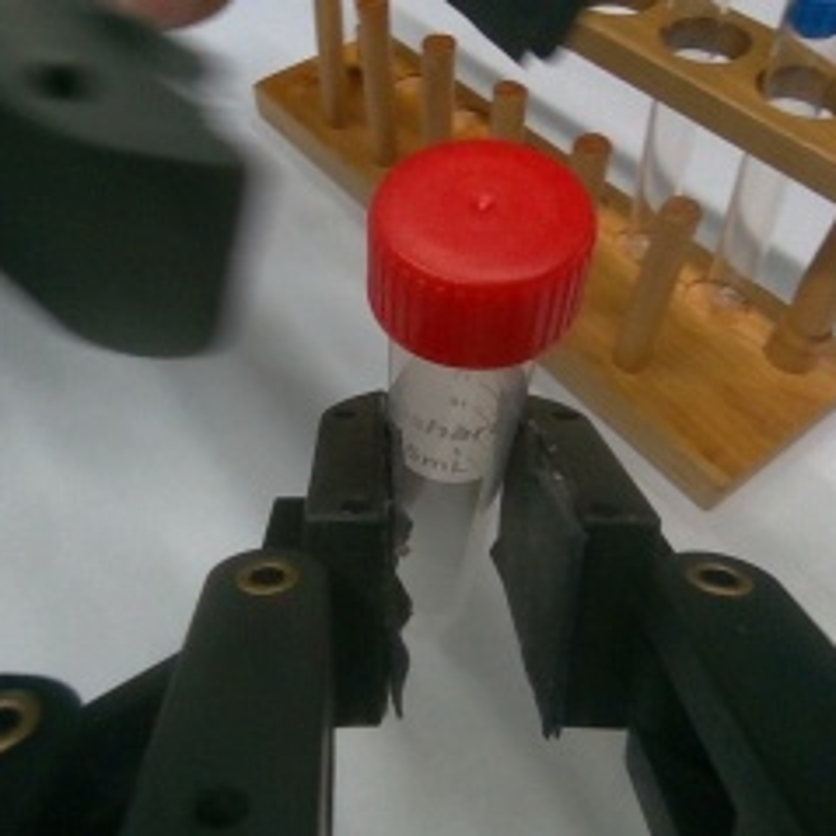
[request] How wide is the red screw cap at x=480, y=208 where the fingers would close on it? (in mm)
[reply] 16 mm
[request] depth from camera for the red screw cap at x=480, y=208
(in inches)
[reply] 2.2 in
